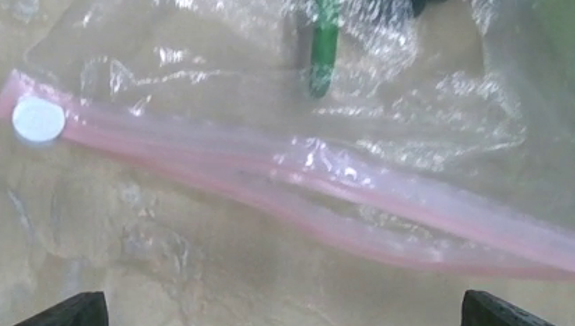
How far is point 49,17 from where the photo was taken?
25.1 centimetres

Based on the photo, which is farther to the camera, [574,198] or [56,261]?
[56,261]

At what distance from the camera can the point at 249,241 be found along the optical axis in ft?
0.90

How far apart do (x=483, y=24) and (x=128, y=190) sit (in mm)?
156

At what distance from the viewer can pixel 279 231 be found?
0.911 ft

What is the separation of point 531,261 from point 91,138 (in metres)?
0.16

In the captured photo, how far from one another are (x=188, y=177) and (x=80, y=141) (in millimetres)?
37

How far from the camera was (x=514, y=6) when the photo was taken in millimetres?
221

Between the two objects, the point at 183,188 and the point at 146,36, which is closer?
the point at 146,36

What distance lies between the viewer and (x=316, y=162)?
7.32 inches

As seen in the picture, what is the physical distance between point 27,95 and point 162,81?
0.04m

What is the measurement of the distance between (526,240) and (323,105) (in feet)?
0.29

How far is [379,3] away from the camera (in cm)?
21.3

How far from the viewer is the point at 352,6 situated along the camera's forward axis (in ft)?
0.69

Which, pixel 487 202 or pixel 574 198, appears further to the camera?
pixel 574 198

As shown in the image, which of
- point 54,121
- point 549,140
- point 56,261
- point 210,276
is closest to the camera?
point 54,121

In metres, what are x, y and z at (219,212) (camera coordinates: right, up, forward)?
(-0.030, -0.022, 0.269)

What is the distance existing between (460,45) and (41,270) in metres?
0.18

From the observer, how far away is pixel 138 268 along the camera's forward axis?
257mm

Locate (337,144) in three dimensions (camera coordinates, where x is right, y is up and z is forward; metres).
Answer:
(0.016, 0.006, 0.189)

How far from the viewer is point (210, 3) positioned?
20.1cm

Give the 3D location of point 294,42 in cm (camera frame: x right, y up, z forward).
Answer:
(0.2, 4.1, 20.4)

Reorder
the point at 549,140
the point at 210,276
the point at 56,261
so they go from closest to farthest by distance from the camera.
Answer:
the point at 549,140, the point at 56,261, the point at 210,276
